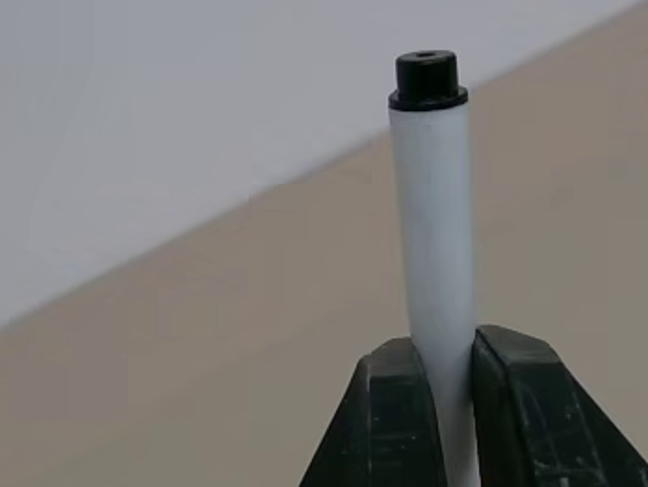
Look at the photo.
The vector from the surface at x=197, y=326 to the surface at x=69, y=354 has a length of 88 millimeters.
Looking at the surface at x=69, y=354 and the surface at x=411, y=73, what sits nearer the lens is the surface at x=411, y=73.
Between the surface at x=197, y=326 and the surface at x=175, y=235, the one lying at greater depth is the surface at x=175, y=235.
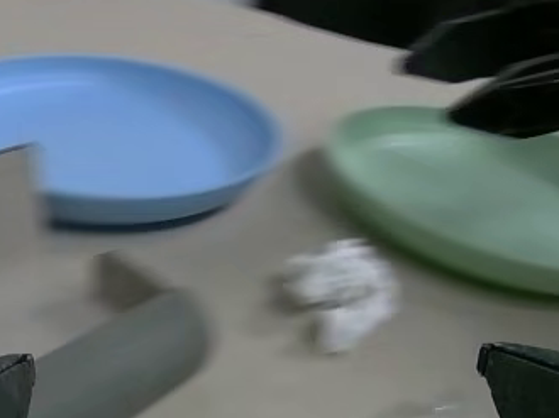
The vector from the surface at x=349, y=354 to the surface at x=237, y=207 has a length of 108 millimeters.
Looking at the surface at x=485, y=90 and the surface at x=132, y=102, what sits nearer the lens is the surface at x=485, y=90.
Between the surface at x=483, y=276 and the surface at x=349, y=354, the one lying at greater depth is the surface at x=483, y=276.
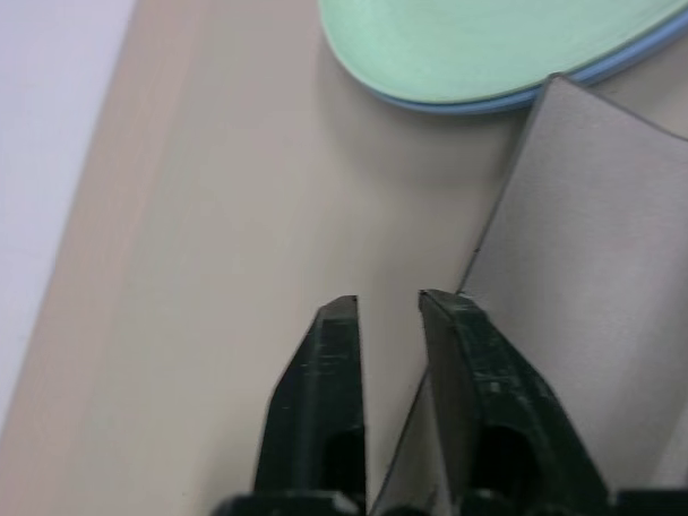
The vector from the surface at x=287, y=498 to the surface at x=605, y=290 has a length of 118 millimeters.
Looking at the surface at x=605, y=290 and the surface at x=478, y=180, what sits nearer the lens is the surface at x=605, y=290.
Between the surface at x=450, y=101 and the surface at x=560, y=209, the one lying at greater depth is the surface at x=450, y=101.
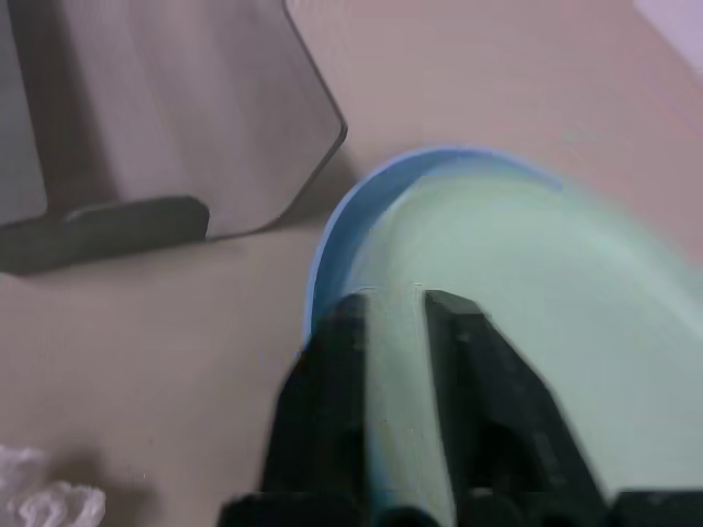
The vector from the surface at x=426, y=62 to the surface at x=28, y=157 has a length of 218 millimeters.
Looking at the surface at x=366, y=25 and the surface at x=28, y=157, what sits nearer the lens is the surface at x=28, y=157.
Between the surface at x=512, y=184 and the surface at x=571, y=459, the one lying at greater depth is the surface at x=512, y=184.
